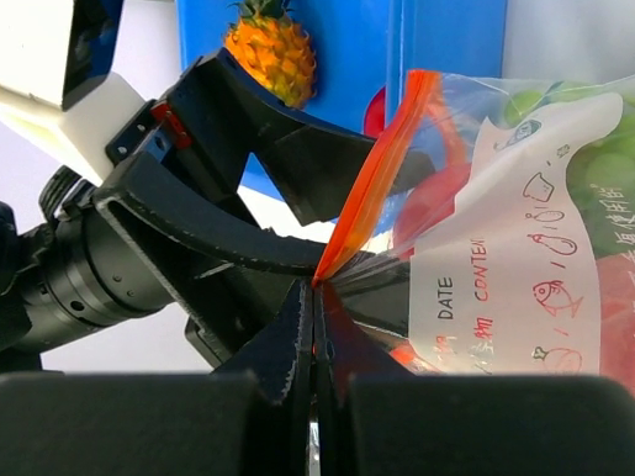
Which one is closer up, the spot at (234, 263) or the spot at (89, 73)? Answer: spot at (234, 263)
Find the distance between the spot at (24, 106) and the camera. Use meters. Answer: 0.148
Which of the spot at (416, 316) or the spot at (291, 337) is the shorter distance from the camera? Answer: spot at (291, 337)
